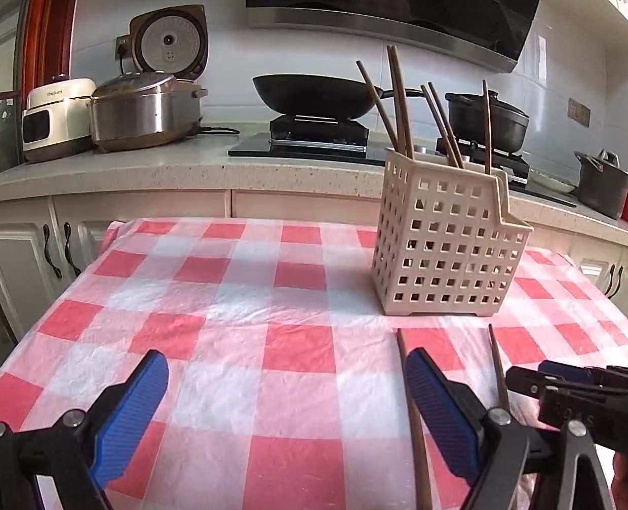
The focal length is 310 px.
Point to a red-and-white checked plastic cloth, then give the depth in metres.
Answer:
(238, 341), 0.246 metres

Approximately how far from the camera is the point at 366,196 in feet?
1.530

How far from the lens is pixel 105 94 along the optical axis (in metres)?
0.533

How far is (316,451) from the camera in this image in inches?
6.41

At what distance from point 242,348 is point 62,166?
0.625 meters

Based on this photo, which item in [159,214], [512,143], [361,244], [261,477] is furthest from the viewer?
[512,143]

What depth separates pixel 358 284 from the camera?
344 mm

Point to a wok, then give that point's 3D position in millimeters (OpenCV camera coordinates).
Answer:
(314, 92), at (6, -334, 585)

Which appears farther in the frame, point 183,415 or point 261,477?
point 183,415

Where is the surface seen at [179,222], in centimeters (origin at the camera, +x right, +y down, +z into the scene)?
(-21.4, -5.4, 46.8)

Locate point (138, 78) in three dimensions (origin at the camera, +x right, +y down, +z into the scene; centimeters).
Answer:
(-39.2, -41.4, 55.2)

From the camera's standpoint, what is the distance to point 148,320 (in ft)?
0.828

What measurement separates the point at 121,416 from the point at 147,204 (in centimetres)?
48.0

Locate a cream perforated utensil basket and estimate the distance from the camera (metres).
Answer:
[445,244], 0.266 metres

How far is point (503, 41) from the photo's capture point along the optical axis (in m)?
0.711

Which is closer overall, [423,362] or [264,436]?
[423,362]

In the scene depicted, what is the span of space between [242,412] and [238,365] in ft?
0.143

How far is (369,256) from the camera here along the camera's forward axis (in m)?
0.413

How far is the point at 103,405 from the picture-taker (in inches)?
2.68

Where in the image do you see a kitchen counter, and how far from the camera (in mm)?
(136, 168), 428 mm

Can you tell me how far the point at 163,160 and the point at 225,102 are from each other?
0.571 m

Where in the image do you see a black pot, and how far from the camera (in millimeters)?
(508, 126), 616 millimeters
